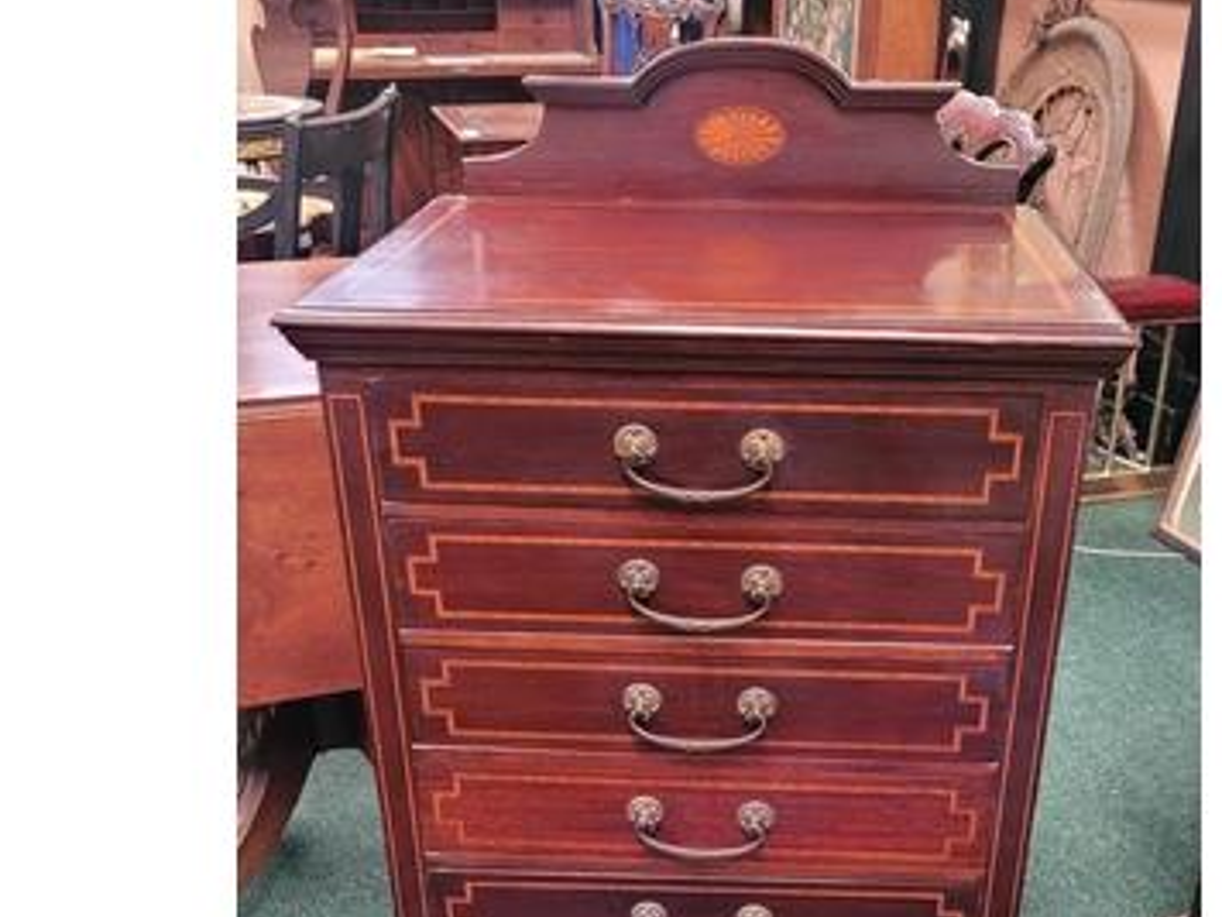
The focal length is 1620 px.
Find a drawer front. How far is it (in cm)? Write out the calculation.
Pixel: (712, 451)
Edges: (375, 437), (1034, 451)
Size in the image = sqrt((1034 - 375)**2 + (451 - 437)**2) = 659 px
Real size ~ 42.5 cm
Distance = focal length * real size / size in the image = 1620 * 42.5 / 659 = 104.5 cm
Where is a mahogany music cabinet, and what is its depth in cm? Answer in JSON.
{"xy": [712, 626], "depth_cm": 108.2}
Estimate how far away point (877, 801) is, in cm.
115.1
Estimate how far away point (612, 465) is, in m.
1.054
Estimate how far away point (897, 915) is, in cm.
119.5
